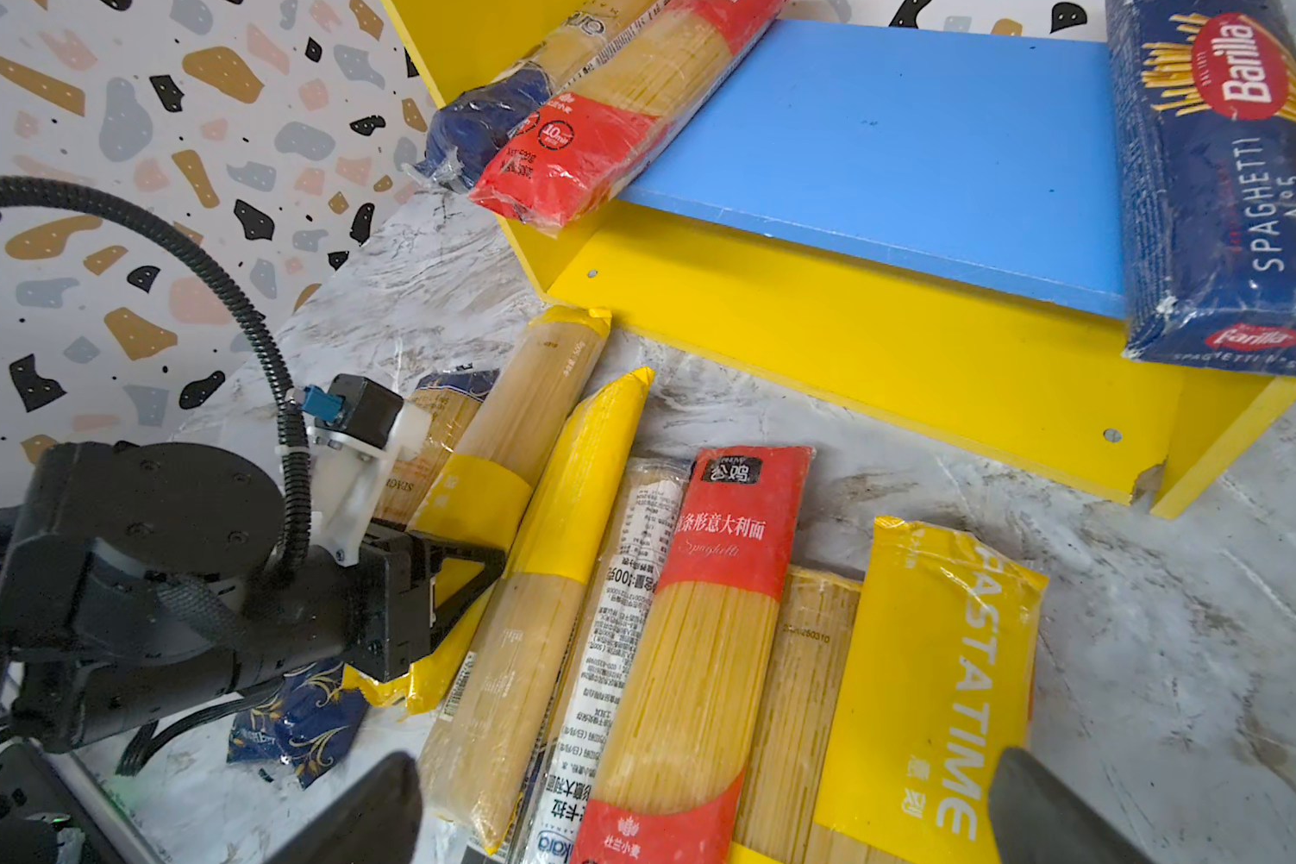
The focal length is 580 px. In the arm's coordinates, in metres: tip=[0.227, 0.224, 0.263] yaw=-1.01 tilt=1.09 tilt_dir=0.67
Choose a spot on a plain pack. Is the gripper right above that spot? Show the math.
Plain pack: at (806, 681)
Going straight down, the gripper lands at: (796, 849)
Gap right in the image: about 0.013 m
Gap up in the image: about 0.069 m
Image right, in the arm's axes = (cos(yaw), sin(yaw)) = (cos(-1.01), sin(-1.01)) = (0.532, -0.847)
Image up, in the arm's axes = (-sin(yaw), cos(yaw)) = (0.847, 0.532)
Move = gap right * image right + gap up * image up = 0.013 * (0.532, -0.847) + 0.069 * (0.847, 0.532) = (0.065, 0.026) m
Target = tip + move = (0.227, 0.224) + (0.065, 0.026) = (0.292, 0.250) m
Length of the move = sqrt(0.065^2 + 0.026^2) = 0.070 m
Lined up (within 0.02 m)? 0.070 >= 0.02, so no
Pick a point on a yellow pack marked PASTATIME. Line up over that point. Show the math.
Yellow pack marked PASTATIME: at (940, 698)
Going straight down, the gripper lands at: (796, 849)
Gap right in the image: about 0.072 m
Gap up in the image: about 0.051 m
Image right, in the arm's axes = (cos(yaw), sin(yaw)) = (cos(-1.01), sin(-1.01)) = (0.532, -0.847)
Image up, in the arm's axes = (-sin(yaw), cos(yaw)) = (0.847, 0.532)
Move = gap right * image right + gap up * image up = 0.072 * (0.532, -0.847) + 0.051 * (0.847, 0.532) = (0.082, -0.034) m
Target = tip + move = (0.227, 0.224) + (0.082, -0.034) = (0.309, 0.190) m
Length of the move = sqrt(0.082^2 + (-0.034)^2) = 0.089 m
Lined up to begin with (within 0.02 m)? 0.089 >= 0.02, so no
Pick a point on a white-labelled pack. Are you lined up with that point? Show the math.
White-labelled pack: at (625, 582)
Going straight down, the gripper lands at: (796, 849)
Gap right in the image: about -0.089 m
Gap up in the image: about 0.128 m
Image right, in the arm's axes = (cos(yaw), sin(yaw)) = (cos(-1.01), sin(-1.01)) = (0.532, -0.847)
Image up, in the arm's axes = (-sin(yaw), cos(yaw)) = (0.847, 0.532)
Move = gap right * image right + gap up * image up = -0.089 * (0.532, -0.847) + 0.128 * (0.847, 0.532) = (0.061, 0.143) m
Target = tip + move = (0.227, 0.224) + (0.061, 0.143) = (0.288, 0.367) m
Length of the move = sqrt(0.061^2 + 0.143^2) = 0.155 m
Lined up (within 0.02 m)? 0.155 >= 0.02, so no
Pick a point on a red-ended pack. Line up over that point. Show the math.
Red-ended pack: at (698, 654)
Going straight down, the gripper lands at: (796, 849)
Gap right in the image: about -0.043 m
Gap up in the image: about 0.082 m
Image right, in the arm's axes = (cos(yaw), sin(yaw)) = (cos(-1.01), sin(-1.01)) = (0.532, -0.847)
Image up, in the arm's axes = (-sin(yaw), cos(yaw)) = (0.847, 0.532)
Move = gap right * image right + gap up * image up = -0.043 * (0.532, -0.847) + 0.082 * (0.847, 0.532) = (0.047, 0.080) m
Target = tip + move = (0.227, 0.224) + (0.047, 0.080) = (0.274, 0.304) m
Length of the move = sqrt(0.047^2 + 0.080^2) = 0.093 m
Lined up to begin with (within 0.02 m)? 0.093 >= 0.02, so no
